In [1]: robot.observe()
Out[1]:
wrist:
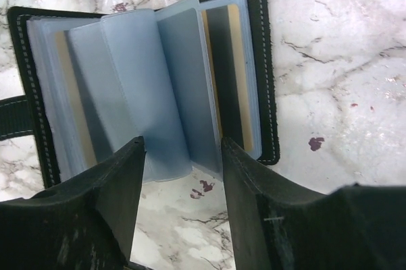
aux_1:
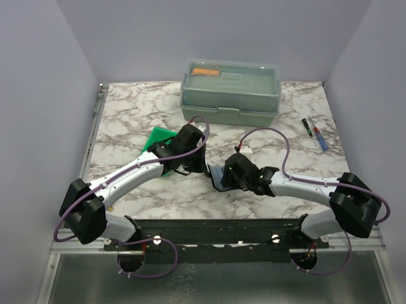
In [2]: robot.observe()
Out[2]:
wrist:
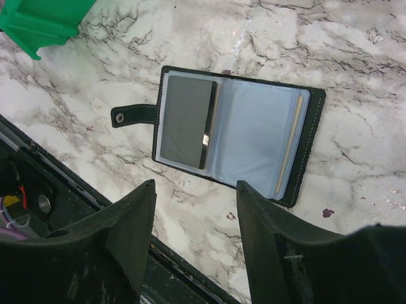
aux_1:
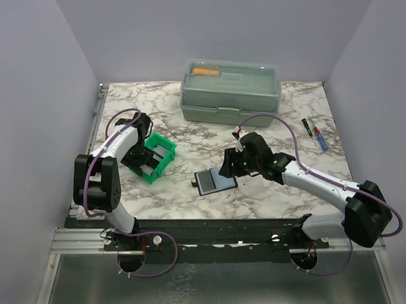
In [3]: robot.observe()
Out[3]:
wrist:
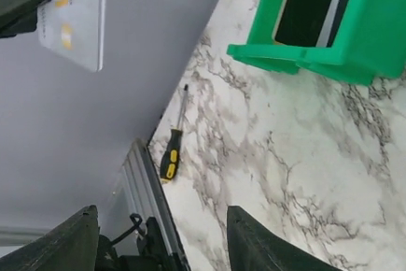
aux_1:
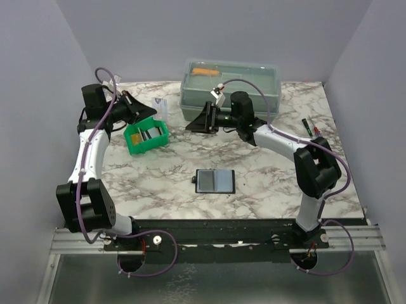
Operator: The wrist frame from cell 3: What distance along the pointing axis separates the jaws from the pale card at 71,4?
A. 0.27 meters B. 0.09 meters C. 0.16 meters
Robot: B. 0.09 meters
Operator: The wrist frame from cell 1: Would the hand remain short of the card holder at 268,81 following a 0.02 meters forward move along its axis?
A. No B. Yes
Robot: B. Yes
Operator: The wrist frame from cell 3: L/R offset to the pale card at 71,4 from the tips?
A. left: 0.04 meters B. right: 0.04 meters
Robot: A. left: 0.04 meters
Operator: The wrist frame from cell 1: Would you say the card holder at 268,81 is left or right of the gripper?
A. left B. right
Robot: B. right
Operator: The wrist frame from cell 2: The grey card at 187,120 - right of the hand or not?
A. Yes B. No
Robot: B. No
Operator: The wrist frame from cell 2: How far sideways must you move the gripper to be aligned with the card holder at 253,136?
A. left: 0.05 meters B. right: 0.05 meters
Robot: B. right: 0.05 meters
